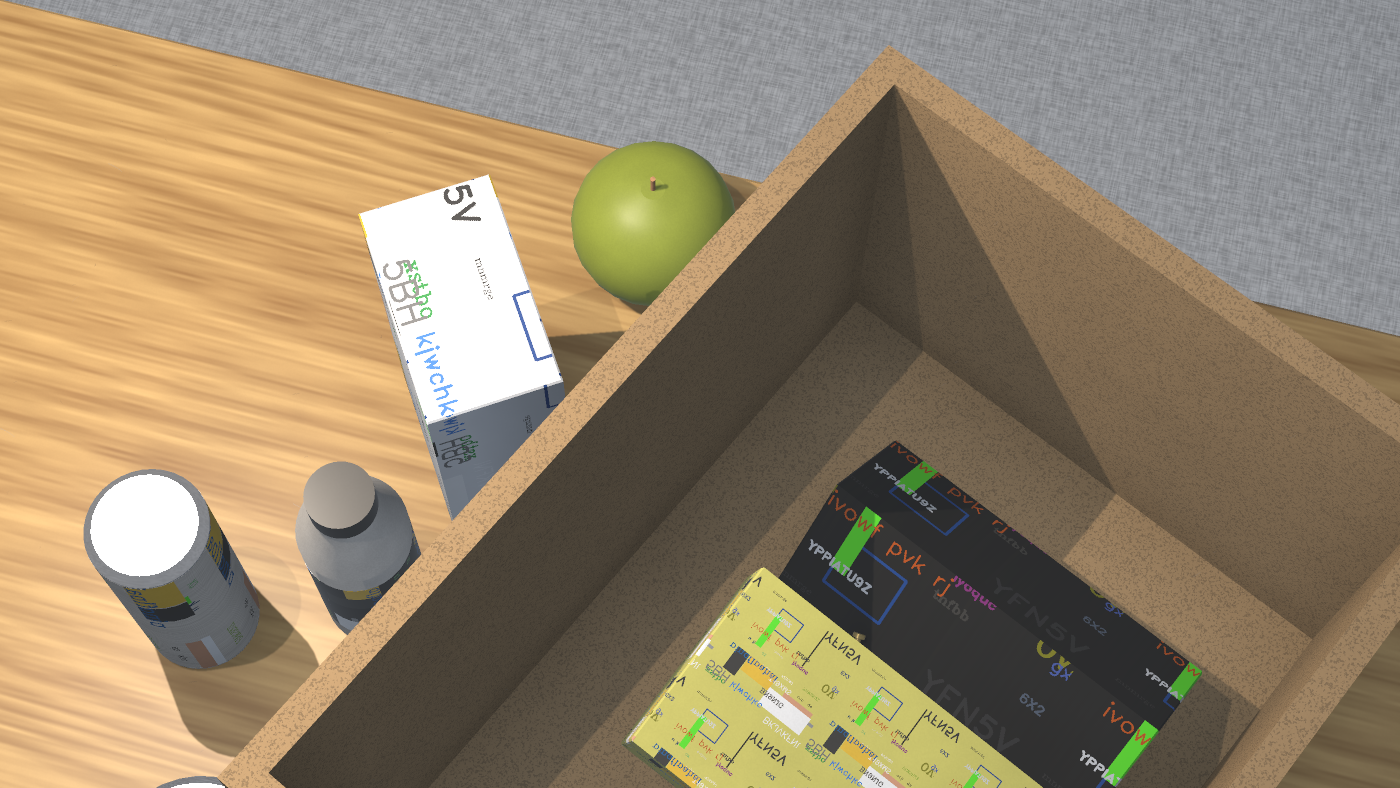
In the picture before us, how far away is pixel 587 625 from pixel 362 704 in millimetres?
217

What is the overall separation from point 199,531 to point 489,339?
147 millimetres

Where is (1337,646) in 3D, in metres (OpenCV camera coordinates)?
(0.239, 0.094, 0.865)

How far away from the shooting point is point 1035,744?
1.008m

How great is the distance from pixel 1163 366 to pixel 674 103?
1.073 m

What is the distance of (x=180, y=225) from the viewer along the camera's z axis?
1171 millimetres

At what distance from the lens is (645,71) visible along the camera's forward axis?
201.7 cm

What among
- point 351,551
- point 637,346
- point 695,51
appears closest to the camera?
point 637,346

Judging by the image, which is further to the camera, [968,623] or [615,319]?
[615,319]

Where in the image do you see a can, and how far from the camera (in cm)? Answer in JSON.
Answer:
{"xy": [172, 567], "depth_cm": 96.3}

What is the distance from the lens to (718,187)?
43.82 inches

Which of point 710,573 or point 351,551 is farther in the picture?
point 710,573

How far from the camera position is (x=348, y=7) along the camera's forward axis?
2038 millimetres

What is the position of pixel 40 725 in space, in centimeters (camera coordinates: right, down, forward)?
(-30.6, 15.4, 107.3)

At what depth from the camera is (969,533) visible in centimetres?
103.5

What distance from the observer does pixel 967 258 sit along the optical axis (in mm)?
1032

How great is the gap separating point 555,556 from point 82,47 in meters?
0.425

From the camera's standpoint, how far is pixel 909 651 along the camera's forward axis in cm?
102.5
